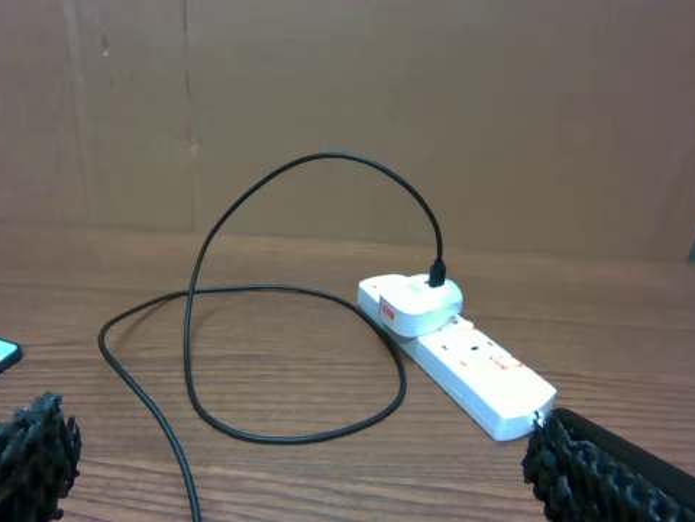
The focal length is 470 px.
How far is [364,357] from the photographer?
41.0 cm

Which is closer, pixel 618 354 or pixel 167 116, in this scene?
pixel 618 354

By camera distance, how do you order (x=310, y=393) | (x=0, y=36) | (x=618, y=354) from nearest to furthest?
(x=310, y=393)
(x=618, y=354)
(x=0, y=36)

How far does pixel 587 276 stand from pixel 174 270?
49.2 centimetres

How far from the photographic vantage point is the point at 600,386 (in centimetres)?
40.2

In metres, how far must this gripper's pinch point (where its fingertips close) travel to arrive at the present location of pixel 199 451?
0.248

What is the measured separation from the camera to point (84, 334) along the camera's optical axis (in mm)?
407

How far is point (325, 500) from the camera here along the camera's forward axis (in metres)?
0.282

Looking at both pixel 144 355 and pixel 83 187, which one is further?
pixel 83 187

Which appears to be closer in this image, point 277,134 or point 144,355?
point 144,355

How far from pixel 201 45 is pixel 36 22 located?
0.643ft

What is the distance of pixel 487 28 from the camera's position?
0.533m

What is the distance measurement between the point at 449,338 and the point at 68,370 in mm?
312

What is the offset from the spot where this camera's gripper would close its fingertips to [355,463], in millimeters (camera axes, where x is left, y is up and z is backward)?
(-12, -98, -215)

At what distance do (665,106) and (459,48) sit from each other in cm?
25.2

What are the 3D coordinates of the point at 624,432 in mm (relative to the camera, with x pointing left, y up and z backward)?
(-202, -125, -356)

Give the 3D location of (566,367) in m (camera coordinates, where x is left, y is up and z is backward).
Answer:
(-0.190, -0.093, -0.422)

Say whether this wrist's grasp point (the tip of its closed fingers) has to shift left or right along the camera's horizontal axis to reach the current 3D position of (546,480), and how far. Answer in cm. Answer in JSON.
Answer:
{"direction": "right", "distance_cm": 4.7}

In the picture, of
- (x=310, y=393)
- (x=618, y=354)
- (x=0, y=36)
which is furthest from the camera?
(x=0, y=36)

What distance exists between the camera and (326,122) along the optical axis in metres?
0.573

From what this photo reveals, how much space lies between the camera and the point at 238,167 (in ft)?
1.949

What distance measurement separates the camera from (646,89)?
56.2 centimetres

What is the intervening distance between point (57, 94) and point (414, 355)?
20.72 inches

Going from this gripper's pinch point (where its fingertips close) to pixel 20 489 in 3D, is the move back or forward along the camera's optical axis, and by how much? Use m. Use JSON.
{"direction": "back", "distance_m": 0.021}

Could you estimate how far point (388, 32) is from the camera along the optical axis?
1.749ft

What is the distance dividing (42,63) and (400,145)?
44.6 cm

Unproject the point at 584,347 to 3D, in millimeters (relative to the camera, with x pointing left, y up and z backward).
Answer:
(-220, -80, -453)
